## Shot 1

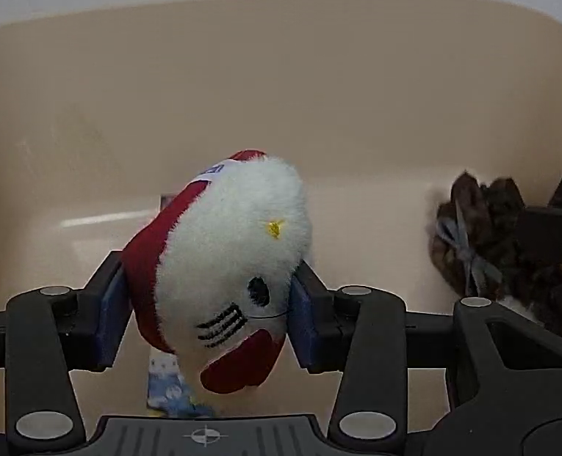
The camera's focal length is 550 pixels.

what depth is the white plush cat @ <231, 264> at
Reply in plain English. In this image, the depth of the white plush cat @ <231, 264> is roughly 12.6 centimeters.
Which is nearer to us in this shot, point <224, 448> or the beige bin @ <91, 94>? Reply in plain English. Between the beige bin @ <91, 94> and point <224, 448>, the nearer to the camera turns out to be point <224, 448>.
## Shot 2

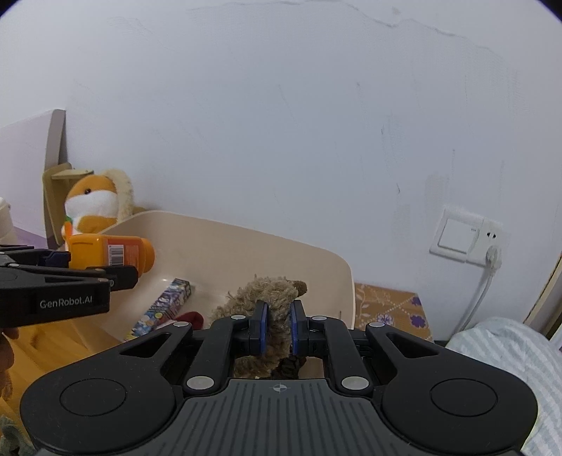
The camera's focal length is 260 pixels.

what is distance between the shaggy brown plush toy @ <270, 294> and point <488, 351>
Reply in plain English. The distance separating the shaggy brown plush toy @ <270, 294> and point <488, 351> is roughly 40.7 centimeters.
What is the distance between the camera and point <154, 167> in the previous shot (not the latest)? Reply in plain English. In camera coordinates, point <154, 167> in the previous shot (not the latest) has a depth of 27.5 centimeters.
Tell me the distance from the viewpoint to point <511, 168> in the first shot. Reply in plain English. The depth at point <511, 168> in the first shot is 29.7 centimeters.
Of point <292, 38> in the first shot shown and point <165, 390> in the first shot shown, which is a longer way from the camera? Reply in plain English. Between point <292, 38> in the first shot shown and point <165, 390> in the first shot shown, the more distant from the lens is point <292, 38> in the first shot shown.
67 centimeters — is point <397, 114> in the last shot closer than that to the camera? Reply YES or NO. YES
